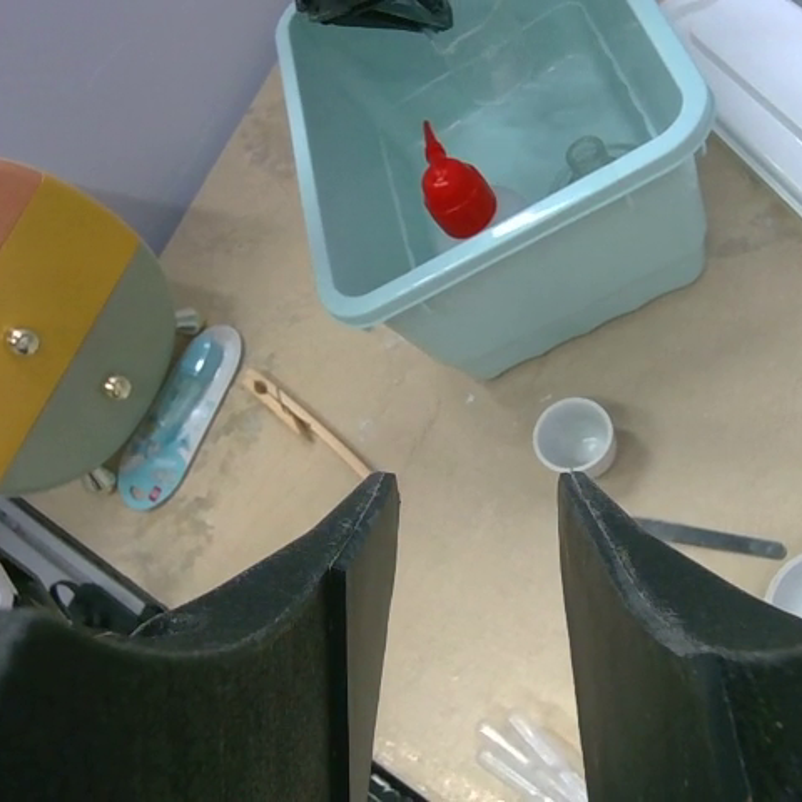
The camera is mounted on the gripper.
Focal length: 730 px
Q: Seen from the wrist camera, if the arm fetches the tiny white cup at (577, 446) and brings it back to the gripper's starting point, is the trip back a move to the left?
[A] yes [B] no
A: [A] yes
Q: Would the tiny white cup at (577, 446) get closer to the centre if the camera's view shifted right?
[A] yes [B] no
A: [A] yes
